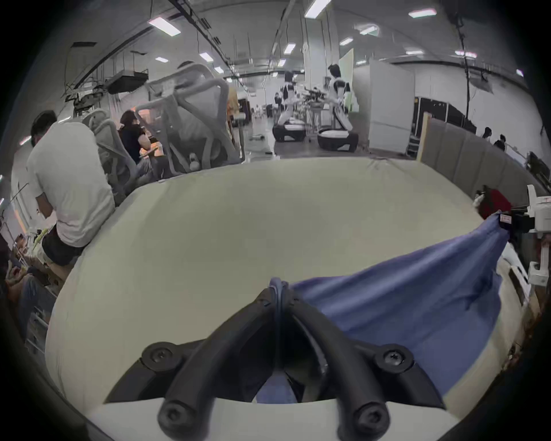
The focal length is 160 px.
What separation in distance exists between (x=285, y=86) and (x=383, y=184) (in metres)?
3.14

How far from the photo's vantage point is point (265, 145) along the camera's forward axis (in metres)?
3.11

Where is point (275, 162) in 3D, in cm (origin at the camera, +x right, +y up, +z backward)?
(-0.5, 29.7, -79.4)

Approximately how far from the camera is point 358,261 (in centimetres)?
30.8

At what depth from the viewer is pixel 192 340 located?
0.20m

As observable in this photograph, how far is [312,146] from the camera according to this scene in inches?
110.72

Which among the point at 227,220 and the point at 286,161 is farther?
the point at 286,161

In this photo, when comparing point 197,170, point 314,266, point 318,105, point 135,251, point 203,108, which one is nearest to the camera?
point 314,266

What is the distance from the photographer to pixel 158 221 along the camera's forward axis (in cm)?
47.5

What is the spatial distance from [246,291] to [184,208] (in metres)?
0.40

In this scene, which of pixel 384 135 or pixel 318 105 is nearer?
pixel 384 135

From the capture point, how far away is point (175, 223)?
1.499 feet

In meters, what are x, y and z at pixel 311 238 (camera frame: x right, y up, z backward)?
(0.082, -0.040, -0.372)

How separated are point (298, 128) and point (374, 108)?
1.57m

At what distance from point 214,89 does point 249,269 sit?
77.6 cm

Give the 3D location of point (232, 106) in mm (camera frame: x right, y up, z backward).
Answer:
(-418, 1107, -1299)

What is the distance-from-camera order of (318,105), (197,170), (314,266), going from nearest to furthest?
(314,266), (197,170), (318,105)

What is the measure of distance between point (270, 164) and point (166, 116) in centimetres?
58.7

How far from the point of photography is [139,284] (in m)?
0.28

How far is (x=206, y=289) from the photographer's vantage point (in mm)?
282

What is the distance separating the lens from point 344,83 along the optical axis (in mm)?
1779

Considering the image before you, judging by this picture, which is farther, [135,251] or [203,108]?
[203,108]

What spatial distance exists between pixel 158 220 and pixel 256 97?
6.95 m
